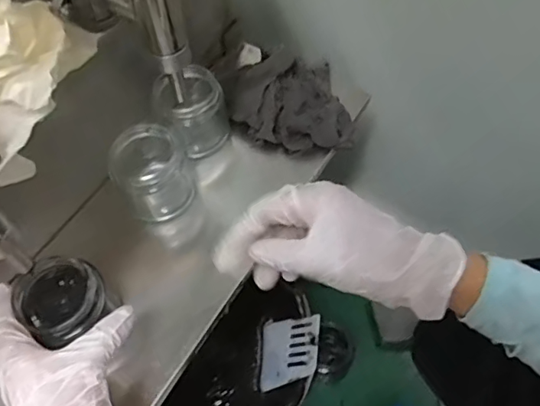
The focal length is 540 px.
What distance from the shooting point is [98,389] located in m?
0.33

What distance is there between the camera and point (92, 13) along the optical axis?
0.36 metres

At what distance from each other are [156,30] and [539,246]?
0.57 meters

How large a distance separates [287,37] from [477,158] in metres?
0.28

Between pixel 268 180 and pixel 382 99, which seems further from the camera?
pixel 382 99

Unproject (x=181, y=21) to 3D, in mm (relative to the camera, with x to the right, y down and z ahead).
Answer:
(-58, -119, 351)

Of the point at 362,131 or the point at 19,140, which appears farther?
the point at 362,131

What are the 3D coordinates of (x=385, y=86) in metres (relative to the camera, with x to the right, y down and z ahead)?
(0.143, -0.144, 0.667)

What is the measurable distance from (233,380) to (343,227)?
46.5 cm

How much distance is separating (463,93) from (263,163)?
0.26 m

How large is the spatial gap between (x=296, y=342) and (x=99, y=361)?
14.54 inches

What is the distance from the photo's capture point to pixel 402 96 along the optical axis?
2.183ft

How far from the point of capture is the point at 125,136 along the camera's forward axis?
0.46 m

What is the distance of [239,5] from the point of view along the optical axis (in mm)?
687

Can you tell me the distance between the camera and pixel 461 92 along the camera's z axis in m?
0.61

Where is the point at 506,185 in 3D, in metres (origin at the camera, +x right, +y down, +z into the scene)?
(0.289, -0.021, 0.655)

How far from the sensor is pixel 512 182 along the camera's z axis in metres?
0.65

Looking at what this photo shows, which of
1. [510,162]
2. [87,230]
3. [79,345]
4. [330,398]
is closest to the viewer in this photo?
[79,345]

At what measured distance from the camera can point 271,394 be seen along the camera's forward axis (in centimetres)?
69.5

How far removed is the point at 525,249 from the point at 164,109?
50.6 cm

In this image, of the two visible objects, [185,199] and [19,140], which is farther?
[185,199]

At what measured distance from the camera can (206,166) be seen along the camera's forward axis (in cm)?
55.0

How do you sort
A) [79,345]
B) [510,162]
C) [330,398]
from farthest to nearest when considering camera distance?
[330,398], [510,162], [79,345]
